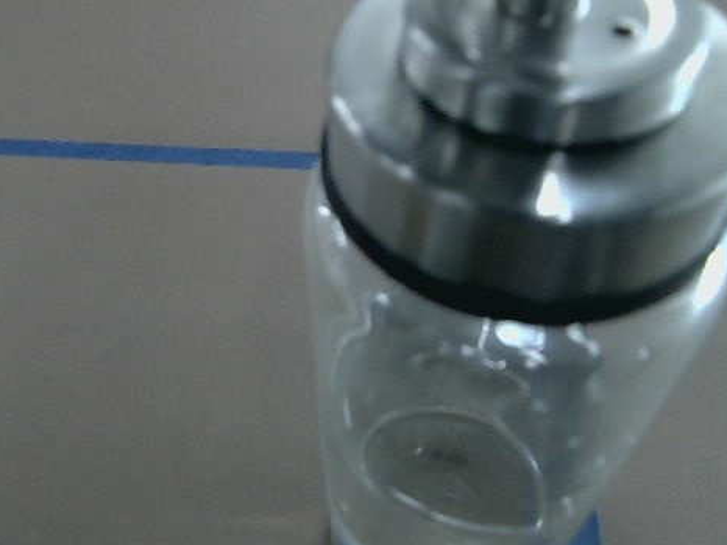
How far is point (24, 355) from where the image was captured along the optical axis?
249 millimetres

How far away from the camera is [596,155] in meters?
0.099

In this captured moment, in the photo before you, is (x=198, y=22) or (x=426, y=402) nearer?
(x=426, y=402)

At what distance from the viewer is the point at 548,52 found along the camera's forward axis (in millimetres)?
94

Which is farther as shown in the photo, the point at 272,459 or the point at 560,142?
the point at 272,459

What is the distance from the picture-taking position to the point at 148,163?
11.98 inches

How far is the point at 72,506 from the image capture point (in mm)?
218

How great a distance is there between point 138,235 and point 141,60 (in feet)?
0.369

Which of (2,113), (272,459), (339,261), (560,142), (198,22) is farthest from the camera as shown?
(198,22)

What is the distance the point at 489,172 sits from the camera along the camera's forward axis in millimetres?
97

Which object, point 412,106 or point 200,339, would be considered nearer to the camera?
point 412,106

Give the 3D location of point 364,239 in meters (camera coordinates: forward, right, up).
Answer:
(0.114, 0.000, 0.005)

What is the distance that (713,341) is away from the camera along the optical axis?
25.6 centimetres

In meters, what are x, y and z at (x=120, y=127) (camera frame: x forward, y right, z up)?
(0.317, -0.110, 0.066)

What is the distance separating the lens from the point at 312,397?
241mm

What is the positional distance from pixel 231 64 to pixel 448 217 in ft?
0.891

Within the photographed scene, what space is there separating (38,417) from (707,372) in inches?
8.76

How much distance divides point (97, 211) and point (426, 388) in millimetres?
204

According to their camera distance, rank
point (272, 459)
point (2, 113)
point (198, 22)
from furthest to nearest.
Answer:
point (198, 22)
point (2, 113)
point (272, 459)

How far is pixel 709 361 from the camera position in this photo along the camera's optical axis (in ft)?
0.826

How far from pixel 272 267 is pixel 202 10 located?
0.576 ft

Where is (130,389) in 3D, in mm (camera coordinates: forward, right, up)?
(241, -79, -39)

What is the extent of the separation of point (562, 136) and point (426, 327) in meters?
0.039
